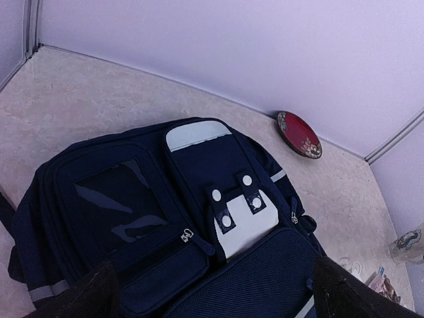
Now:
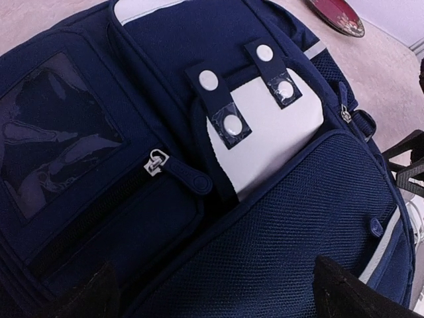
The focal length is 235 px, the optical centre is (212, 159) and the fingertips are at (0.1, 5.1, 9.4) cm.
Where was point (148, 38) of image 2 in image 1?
[185, 164]
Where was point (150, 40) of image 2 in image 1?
[186, 165]
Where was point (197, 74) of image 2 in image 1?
[211, 191]
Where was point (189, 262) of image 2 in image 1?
[199, 291]
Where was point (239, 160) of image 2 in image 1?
[229, 240]
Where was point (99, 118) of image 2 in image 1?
[155, 206]
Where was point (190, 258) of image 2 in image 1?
[199, 289]
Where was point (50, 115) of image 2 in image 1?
[125, 196]
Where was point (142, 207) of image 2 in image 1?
[178, 258]
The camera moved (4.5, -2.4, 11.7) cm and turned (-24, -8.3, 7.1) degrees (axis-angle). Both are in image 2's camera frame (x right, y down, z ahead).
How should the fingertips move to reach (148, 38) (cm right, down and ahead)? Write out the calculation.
In image 1: (185, 164)
Lens distortion: too large to triangulate
Depth by eye ~ 14.3 cm
Right of the camera ~ -4.5 cm
Down from the camera ~ -8.4 cm
From the fingertips = (right, down, depth) - fingertips = (-4.5, -8.4, 14.3) - (0.1, 5.1, 9.4) = (-4.6, -13.5, 4.9) cm
Between the fingers? no
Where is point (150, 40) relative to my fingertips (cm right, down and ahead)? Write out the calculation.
In image 1: (186, 165)
Lens distortion: too large to triangulate
Depth by eye ~ 14.3 cm
Right of the camera ~ -4.3 cm
Down from the camera ~ -8.2 cm
From the fingertips = (right, down, depth) - fingertips = (-4.3, -8.2, 14.3) - (0.1, 5.1, 9.4) = (-4.4, -13.3, 4.9) cm
Between the fingers? no
